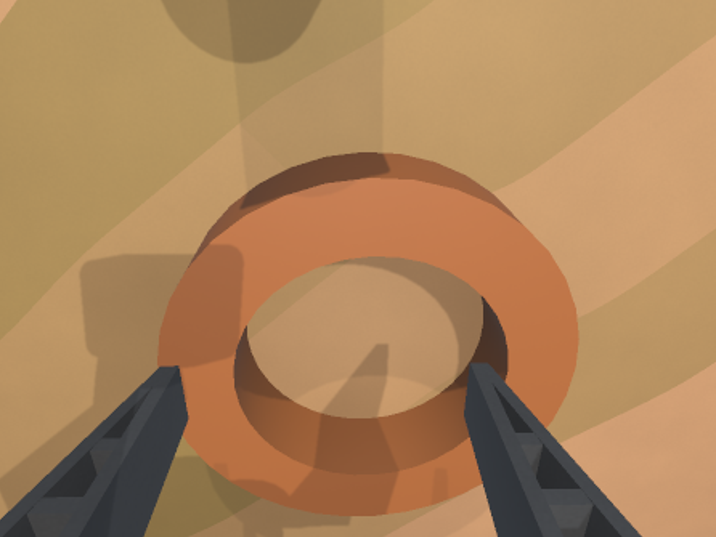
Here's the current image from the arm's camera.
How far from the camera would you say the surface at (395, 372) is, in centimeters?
16.5 cm from the camera.
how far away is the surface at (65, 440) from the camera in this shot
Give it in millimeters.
I'd estimate 170 mm.
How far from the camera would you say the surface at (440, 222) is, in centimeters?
It's 11.4 cm away.
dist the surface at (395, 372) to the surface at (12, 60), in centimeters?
About 13.7 cm.
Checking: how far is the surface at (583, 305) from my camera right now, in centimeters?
Roughly 15.6 cm from the viewpoint.
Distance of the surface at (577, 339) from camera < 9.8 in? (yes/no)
yes
